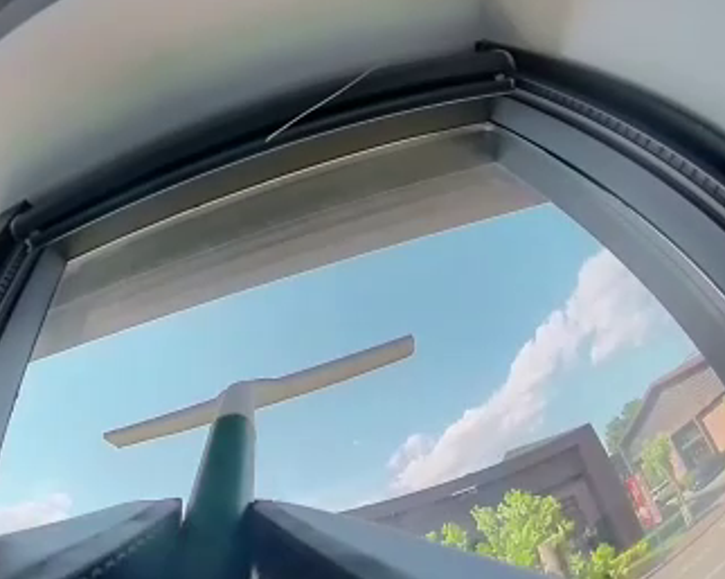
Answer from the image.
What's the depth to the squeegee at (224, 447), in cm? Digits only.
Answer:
11.2
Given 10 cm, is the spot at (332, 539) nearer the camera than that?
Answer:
Yes.
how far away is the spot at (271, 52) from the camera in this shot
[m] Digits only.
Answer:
0.475
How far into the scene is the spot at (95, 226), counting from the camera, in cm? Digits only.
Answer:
39.8
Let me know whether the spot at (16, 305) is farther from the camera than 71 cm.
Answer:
No.
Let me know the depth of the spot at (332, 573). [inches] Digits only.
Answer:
2.4
